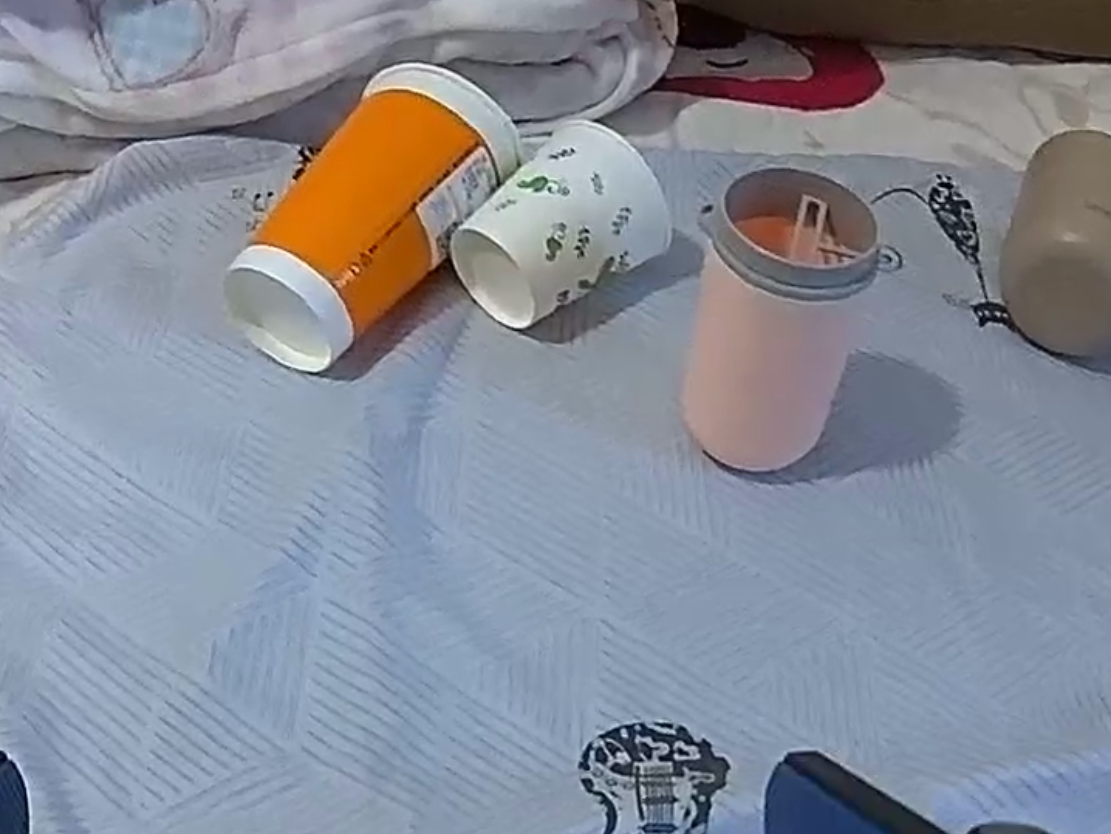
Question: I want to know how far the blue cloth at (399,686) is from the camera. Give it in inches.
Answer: 15.6 inches

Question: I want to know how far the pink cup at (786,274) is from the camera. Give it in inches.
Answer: 14.4 inches

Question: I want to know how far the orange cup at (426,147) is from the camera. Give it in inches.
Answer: 19.1 inches

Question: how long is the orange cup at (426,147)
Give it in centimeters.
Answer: 15.2 centimeters

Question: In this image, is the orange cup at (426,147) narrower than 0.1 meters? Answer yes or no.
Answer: Yes

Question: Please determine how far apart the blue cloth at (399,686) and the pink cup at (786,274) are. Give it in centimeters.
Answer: 19.3 centimeters

